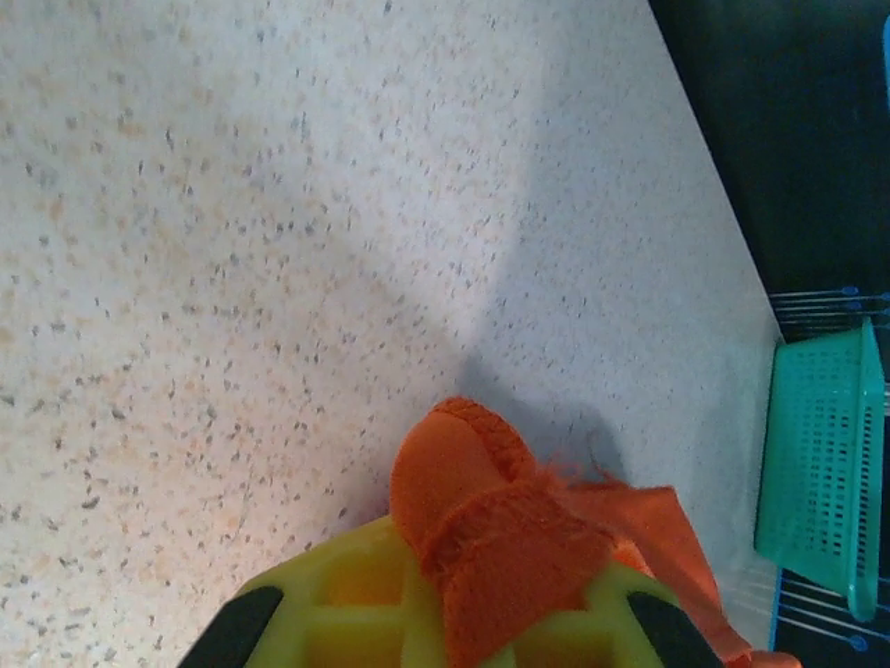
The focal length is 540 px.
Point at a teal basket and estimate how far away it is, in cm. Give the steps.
Location: (823, 452)
Edges: (816, 582), (824, 337)
Size in the image = sqrt((824 - 816)^2 + (582 - 337)^2) = 245 px
Real size: about 29.9 cm
Distance from the camera = focal length * real size / size in the image = 540 * 29.9 / 245 = 65.9 cm
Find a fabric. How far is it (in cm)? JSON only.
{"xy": [508, 539], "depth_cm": 7.3}
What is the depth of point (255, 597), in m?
0.061
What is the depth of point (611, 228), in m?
0.387
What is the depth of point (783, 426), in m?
0.696
